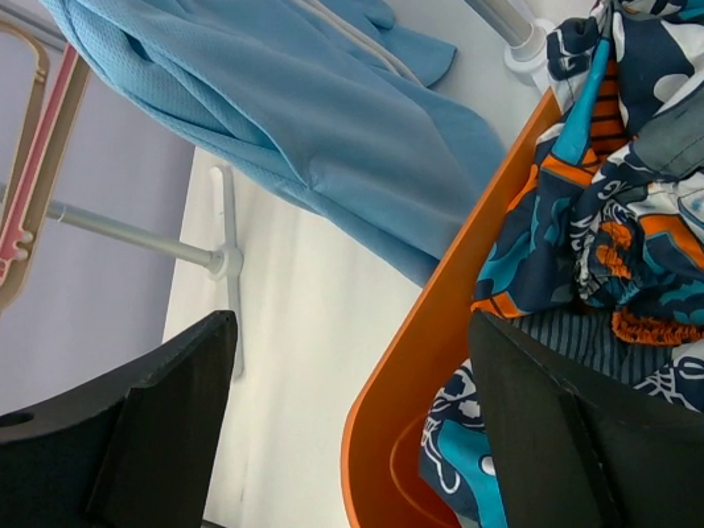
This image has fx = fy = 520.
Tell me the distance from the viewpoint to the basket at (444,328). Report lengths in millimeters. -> 341
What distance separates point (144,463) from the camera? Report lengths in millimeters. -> 87
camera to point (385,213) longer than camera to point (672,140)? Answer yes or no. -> yes
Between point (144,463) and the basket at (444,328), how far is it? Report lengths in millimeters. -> 272
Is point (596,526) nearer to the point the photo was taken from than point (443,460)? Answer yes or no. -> yes
